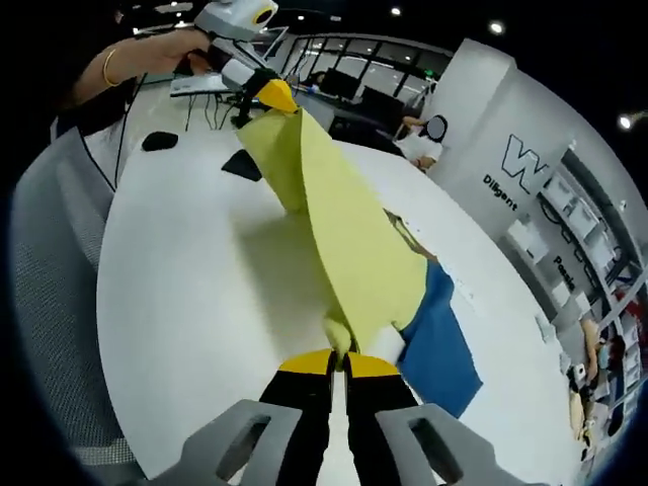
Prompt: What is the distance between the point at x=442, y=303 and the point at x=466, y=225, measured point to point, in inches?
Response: 21.7 inches

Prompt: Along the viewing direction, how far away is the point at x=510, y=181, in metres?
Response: 1.723 metres

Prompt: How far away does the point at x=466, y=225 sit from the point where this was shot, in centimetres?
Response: 72.5 centimetres

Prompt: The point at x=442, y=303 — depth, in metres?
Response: 0.327 metres

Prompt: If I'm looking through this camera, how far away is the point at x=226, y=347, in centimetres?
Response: 17.1 centimetres

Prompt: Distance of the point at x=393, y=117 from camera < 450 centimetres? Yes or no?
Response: yes

